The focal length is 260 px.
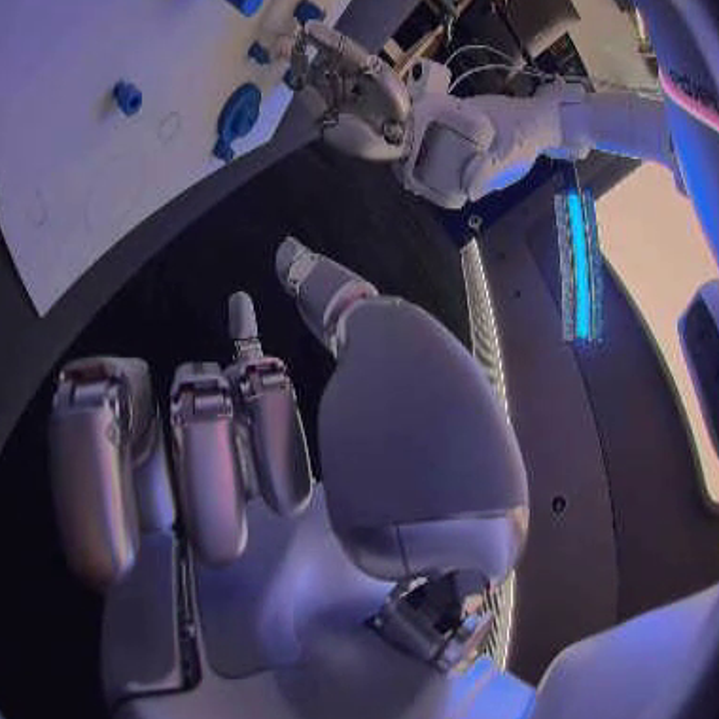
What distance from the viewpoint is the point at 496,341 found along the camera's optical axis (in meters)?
1.843

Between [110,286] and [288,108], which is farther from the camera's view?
[288,108]

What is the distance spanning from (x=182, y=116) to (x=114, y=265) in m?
0.148

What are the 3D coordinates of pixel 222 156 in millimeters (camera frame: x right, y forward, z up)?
(-150, 221, 186)

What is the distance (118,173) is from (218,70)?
0.355 ft

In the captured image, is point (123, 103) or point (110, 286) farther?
point (110, 286)

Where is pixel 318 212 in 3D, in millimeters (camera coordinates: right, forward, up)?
(-191, 1166, 586)

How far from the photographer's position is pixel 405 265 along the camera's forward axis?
163.8cm

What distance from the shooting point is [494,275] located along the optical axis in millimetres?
2162

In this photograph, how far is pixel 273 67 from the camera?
7.73 inches

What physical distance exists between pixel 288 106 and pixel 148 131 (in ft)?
0.969

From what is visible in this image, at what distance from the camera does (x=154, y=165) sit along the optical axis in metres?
0.141

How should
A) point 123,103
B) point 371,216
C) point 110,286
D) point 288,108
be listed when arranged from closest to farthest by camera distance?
point 123,103
point 110,286
point 288,108
point 371,216

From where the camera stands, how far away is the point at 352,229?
1.323 meters

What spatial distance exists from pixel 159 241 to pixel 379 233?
1421 mm

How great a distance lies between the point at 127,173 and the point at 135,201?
1.46 inches

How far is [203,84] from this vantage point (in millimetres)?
129

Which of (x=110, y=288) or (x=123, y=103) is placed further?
(x=110, y=288)

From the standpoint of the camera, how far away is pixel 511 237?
7.188ft

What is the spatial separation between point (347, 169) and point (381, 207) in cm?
31.3

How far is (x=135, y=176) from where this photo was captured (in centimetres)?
12.7

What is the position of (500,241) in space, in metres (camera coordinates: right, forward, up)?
(1.462, 2.288, 0.920)

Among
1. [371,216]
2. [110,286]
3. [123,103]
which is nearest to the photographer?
[123,103]
